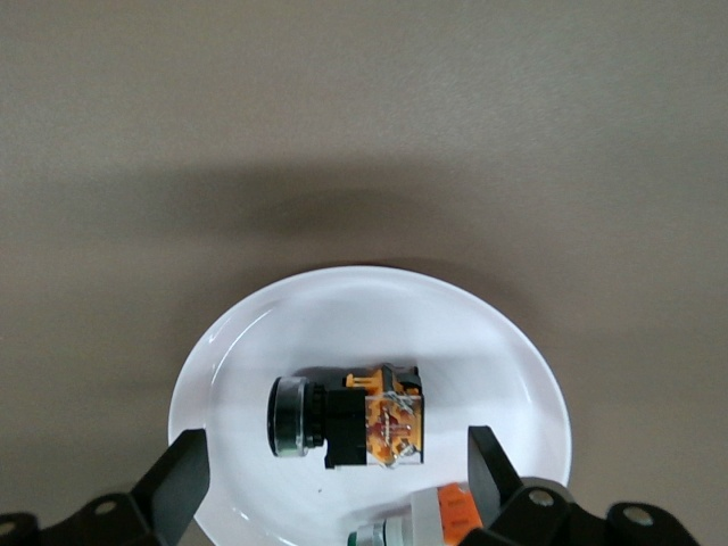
Q: Do the fingers need to come up or go down in the wrist cam's view to aim at the plate located at (342, 313)?
A: Up
Q: State the lateral offset of the switch located at (347, 415) with respect to the gripper tips.
A: 0.3 cm right
Q: Can you tell how far the plate located at (342, 313) is from the camera?
A: 19.8 cm
